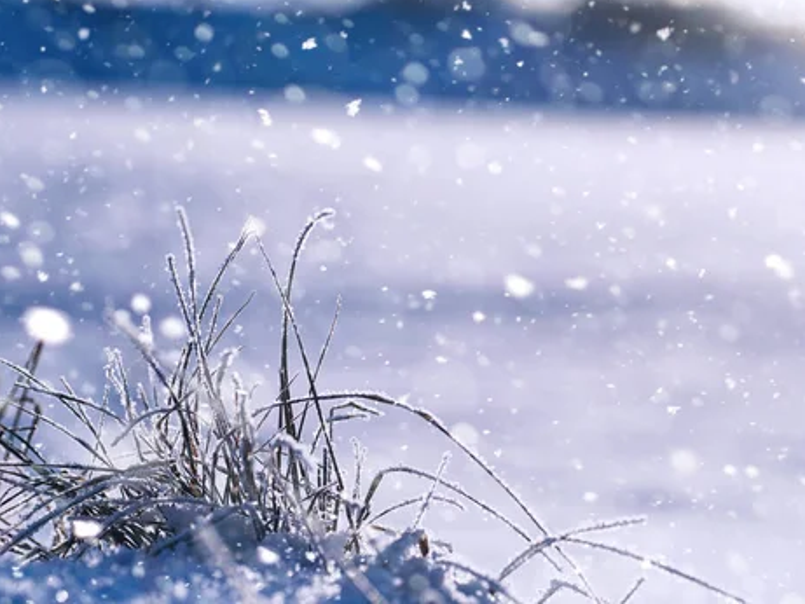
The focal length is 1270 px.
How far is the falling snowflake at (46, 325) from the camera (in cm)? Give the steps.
Opposite edges: (23, 324), (71, 324)
Physical span ≈ 18.7 cm
Span in the image = 71 − 23 = 48 px
Depth = focal length × physical span / span in the image = 1270 × 18.7 / 48 = 494.8 cm
